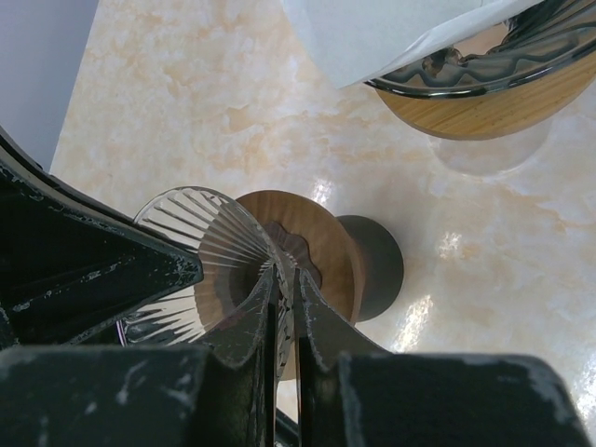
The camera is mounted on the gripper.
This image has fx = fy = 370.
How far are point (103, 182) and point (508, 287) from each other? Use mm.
491 mm
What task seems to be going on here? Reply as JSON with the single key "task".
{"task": "setting up pour-over coffee equipment"}
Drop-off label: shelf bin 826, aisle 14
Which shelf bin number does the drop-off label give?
The label gives shelf bin 826.
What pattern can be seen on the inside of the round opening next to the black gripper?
It has thin ridges fanning out around its side.
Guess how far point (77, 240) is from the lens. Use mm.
143 mm
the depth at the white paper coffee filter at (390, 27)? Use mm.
84 mm
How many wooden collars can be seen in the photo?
There are two wooden collars.
